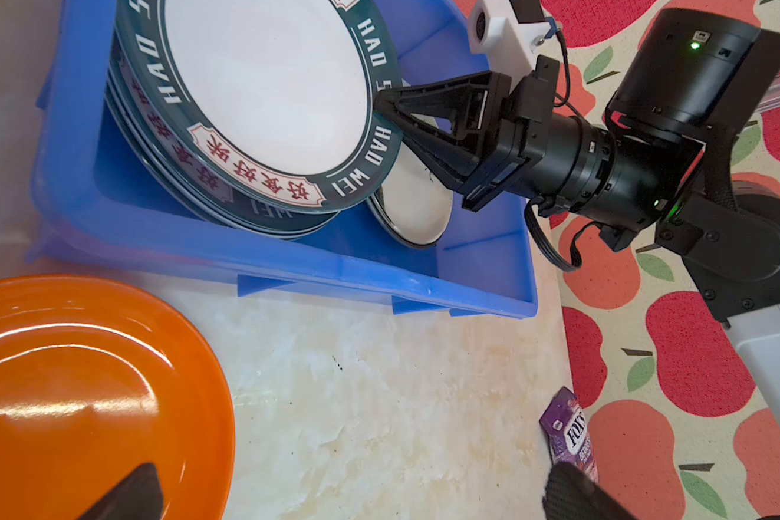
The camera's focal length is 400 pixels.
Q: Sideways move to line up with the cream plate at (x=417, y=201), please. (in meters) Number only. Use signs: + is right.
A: +0.064
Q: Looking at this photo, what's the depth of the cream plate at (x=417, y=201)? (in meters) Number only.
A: 0.387
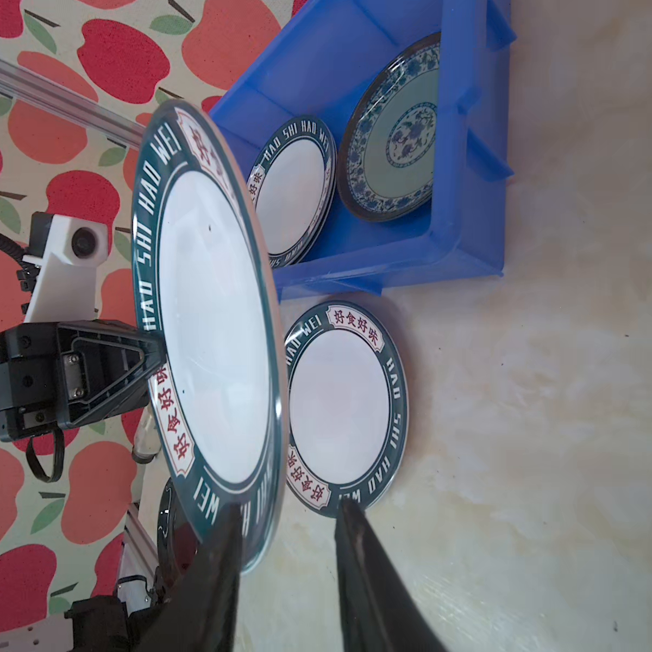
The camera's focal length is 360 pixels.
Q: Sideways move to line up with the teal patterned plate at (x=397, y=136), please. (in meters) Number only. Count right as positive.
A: +0.105
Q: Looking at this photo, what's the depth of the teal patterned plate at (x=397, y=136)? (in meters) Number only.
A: 0.330
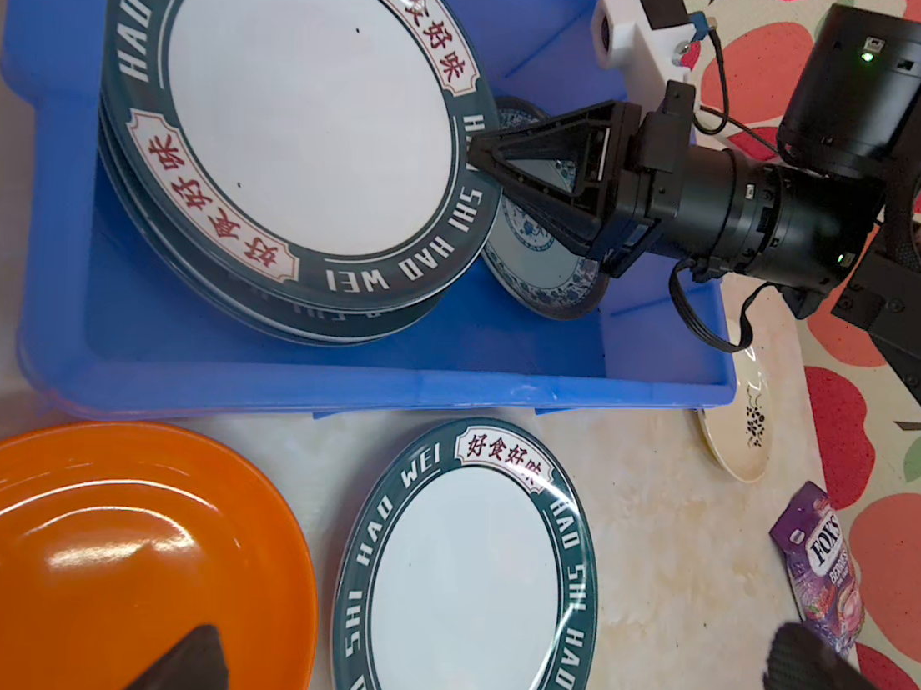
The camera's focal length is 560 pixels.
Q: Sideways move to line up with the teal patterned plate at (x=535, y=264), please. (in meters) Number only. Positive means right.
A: +0.028
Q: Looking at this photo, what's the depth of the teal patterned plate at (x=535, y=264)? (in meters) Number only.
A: 0.386
